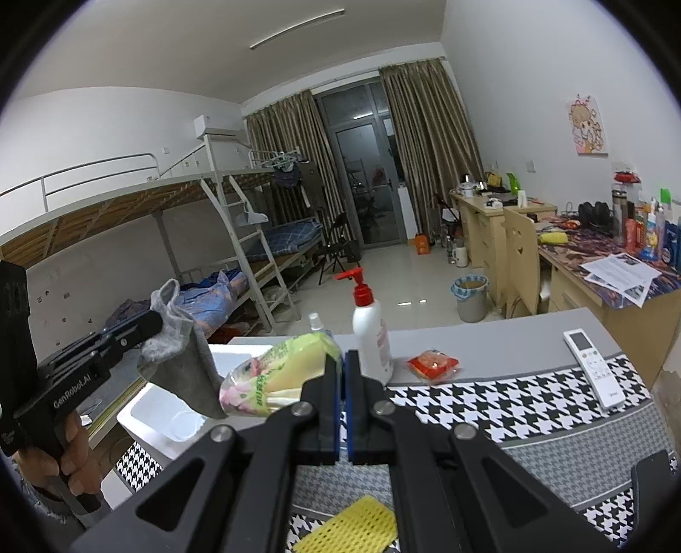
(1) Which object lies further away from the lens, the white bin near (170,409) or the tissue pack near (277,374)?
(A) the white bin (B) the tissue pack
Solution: (A)
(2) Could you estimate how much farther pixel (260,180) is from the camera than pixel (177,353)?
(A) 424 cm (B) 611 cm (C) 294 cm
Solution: (C)
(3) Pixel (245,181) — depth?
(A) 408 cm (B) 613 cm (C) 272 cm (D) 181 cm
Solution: (C)
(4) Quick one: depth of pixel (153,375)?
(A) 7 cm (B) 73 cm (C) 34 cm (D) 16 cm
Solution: (D)
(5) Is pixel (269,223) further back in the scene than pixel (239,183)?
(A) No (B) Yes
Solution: (B)
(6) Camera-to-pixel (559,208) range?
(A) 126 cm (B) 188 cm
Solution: (A)
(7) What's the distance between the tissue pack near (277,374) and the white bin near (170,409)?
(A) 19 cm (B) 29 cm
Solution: (B)
